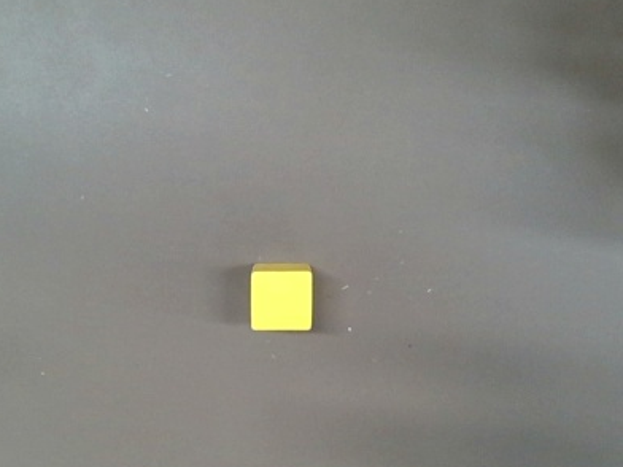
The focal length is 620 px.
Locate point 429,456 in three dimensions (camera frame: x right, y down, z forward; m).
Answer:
(0.110, 0.209, 0.571)

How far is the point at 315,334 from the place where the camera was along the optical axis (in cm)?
55.7

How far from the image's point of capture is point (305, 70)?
537 mm

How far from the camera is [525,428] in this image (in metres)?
0.57

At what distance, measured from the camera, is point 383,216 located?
0.55 meters

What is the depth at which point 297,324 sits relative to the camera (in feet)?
1.66

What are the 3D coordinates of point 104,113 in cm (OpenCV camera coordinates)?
(-18.2, -10.5, 53.4)

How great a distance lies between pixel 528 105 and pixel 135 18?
0.34m

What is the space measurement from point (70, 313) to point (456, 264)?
35.3cm

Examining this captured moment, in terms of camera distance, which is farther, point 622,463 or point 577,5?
point 622,463

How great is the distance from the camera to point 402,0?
536 millimetres

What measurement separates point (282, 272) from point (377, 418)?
17.5 centimetres

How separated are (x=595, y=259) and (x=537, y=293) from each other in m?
0.06

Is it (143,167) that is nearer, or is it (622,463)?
(143,167)

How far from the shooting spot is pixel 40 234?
54.0 cm

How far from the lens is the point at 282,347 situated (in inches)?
21.95

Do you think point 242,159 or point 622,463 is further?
point 622,463
